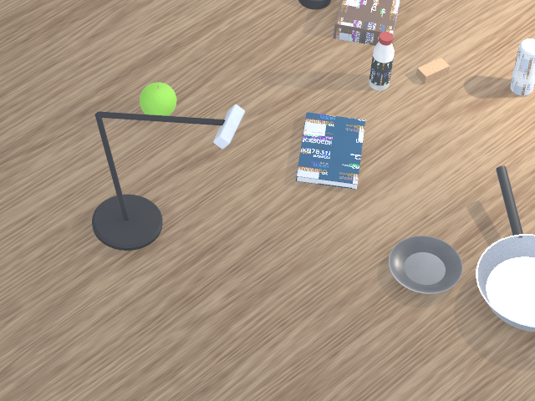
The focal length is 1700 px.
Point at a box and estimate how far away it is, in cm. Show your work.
Position in the image: (432, 70)
Edges: (418, 77), (447, 64)
Size in the image = √((447 - 418)² + (77 - 64)²) = 32 px
Physical size ≈ 7.4 cm
Depth = focal length · physical size / size in the image = 1700 · 7.4 / 32 = 393.1 cm
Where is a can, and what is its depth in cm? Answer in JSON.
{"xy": [524, 68], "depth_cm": 374.8}
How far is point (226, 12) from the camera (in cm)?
393.5
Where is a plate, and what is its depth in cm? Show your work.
Position in the image: (425, 264)
Edges: (389, 264), (461, 264)
Size in the image = 461 - 389 = 72 px
Physical size ≈ 14.9 cm
Depth = focal length · physical size / size in the image = 1700 · 14.9 / 72 = 351.8 cm
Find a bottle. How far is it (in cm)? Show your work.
Position in the image: (382, 63)
Edges: (372, 59), (392, 62)
Size in the image = √((392 - 372)² + (62 - 59)²) = 20 px
Physical size ≈ 4.6 cm
Depth = focal length · physical size / size in the image = 1700 · 4.6 / 20 = 391.0 cm
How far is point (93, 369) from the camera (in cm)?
326.0
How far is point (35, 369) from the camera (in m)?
3.252
